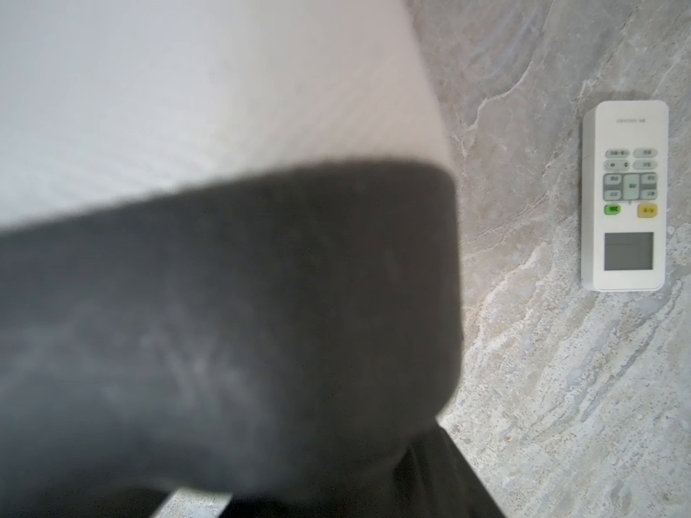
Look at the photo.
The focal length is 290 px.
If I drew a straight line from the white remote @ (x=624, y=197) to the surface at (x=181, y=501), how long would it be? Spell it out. Forty-one centimetres.
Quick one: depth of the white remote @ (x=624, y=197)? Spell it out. Twenty-one centimetres.
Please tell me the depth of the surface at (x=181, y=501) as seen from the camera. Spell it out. Twenty-three centimetres.
